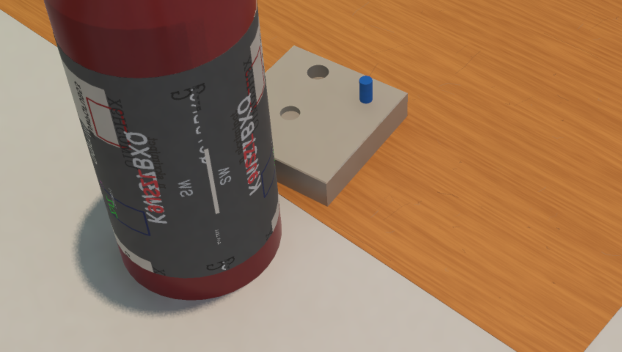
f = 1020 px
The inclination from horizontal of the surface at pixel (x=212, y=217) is 90°.
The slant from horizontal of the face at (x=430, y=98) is 0°.
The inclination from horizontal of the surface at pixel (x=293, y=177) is 90°.
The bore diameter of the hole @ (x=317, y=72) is 10 mm.
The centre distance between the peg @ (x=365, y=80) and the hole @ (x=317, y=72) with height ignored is 29 mm.
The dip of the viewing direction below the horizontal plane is 47°.
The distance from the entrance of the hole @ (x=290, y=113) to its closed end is 3 mm.
